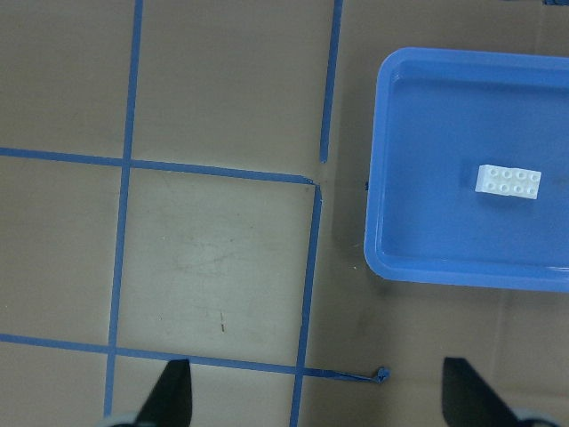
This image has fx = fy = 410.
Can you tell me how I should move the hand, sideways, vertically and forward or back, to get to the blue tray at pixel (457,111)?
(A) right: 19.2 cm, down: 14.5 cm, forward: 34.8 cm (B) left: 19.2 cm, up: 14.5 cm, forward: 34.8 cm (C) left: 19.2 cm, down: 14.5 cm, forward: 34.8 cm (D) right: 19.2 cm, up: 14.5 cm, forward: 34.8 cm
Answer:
D
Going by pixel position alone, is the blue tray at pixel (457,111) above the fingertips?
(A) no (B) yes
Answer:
B
